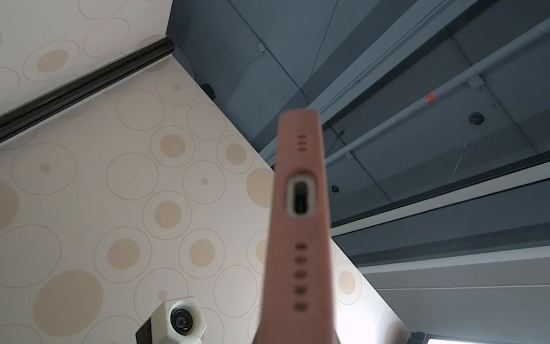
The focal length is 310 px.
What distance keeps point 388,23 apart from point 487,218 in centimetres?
164.2

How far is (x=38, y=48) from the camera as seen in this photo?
1.833ft

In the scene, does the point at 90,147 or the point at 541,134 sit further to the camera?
the point at 541,134

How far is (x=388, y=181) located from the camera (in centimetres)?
334.7

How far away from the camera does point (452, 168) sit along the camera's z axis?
2.786 meters

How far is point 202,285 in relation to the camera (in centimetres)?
71.1

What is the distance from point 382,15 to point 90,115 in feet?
7.592

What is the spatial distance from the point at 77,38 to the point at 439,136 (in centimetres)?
277.8

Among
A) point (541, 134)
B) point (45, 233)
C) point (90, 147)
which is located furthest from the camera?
point (541, 134)

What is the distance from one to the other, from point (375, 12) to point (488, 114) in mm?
1156

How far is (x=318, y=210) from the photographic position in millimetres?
78

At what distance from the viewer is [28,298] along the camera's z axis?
58.5 centimetres

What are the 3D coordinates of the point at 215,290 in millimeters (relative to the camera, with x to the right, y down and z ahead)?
(-131, 246, 718)

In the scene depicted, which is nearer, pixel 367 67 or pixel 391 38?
pixel 391 38

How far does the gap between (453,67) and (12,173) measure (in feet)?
8.635

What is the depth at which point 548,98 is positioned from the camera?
2.022 meters

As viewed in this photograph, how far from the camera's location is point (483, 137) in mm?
2450

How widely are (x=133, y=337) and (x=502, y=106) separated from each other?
2658 mm

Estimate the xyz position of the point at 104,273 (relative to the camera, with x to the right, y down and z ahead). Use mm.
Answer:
(-333, 185, 642)

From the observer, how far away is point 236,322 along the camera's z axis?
28.24 inches

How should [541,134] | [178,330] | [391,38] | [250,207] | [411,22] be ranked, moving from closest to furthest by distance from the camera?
[178,330], [250,207], [411,22], [391,38], [541,134]

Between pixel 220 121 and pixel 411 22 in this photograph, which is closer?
pixel 220 121

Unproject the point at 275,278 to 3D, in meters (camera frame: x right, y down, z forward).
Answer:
(0.000, 0.021, 0.068)
